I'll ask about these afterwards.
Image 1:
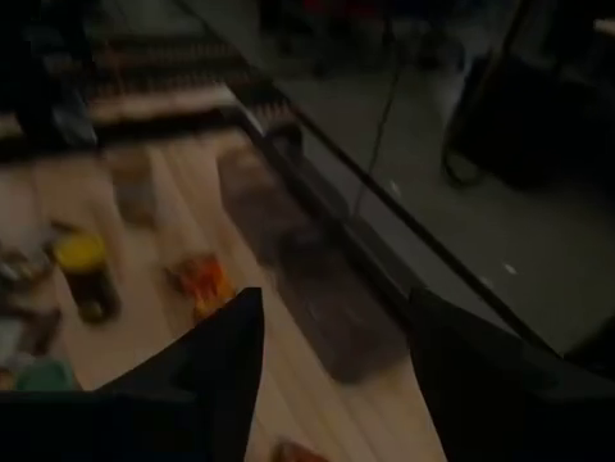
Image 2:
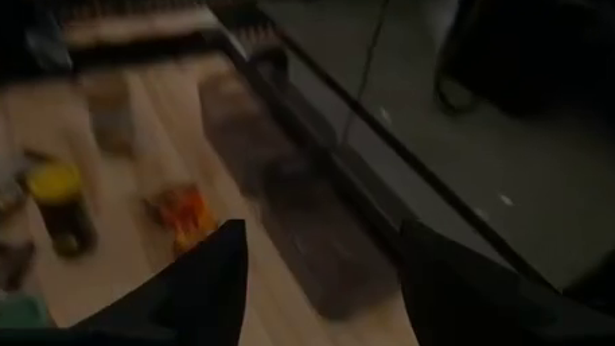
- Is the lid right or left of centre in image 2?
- left
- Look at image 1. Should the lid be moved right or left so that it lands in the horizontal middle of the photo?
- right
